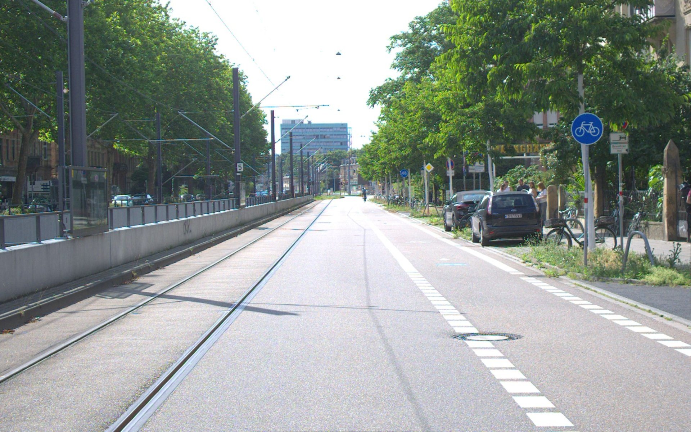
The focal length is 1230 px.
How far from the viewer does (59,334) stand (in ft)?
44.8

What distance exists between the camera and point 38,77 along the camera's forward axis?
213 ft

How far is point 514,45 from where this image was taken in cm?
2443

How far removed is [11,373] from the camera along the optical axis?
10.9 metres

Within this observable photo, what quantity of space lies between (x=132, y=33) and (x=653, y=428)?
71815 millimetres

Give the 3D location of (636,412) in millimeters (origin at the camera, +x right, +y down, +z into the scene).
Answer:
(2057, 1401, 8644)

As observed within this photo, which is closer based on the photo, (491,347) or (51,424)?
(51,424)

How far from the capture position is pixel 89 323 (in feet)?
49.1

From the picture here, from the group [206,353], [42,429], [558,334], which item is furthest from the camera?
[558,334]

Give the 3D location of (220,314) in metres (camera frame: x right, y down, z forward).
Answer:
(-1.55, 1.30, 15.66)

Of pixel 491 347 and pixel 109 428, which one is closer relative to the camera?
pixel 109 428

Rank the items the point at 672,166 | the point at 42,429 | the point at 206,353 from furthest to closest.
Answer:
the point at 672,166 → the point at 206,353 → the point at 42,429

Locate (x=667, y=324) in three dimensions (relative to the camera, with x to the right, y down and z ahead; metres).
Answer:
(3.83, 1.32, 14.53)

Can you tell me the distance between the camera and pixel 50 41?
61583 millimetres

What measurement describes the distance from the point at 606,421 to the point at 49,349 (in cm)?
614

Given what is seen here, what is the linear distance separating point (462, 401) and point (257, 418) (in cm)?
166

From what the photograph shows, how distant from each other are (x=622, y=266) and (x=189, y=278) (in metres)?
7.82

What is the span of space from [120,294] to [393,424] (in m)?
11.4

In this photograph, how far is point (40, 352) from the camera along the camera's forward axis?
12.1 m

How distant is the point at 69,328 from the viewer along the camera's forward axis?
14.4 m

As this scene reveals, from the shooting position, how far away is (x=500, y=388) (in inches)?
381

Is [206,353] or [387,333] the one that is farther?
[387,333]

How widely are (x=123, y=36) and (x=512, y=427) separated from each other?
71.5m
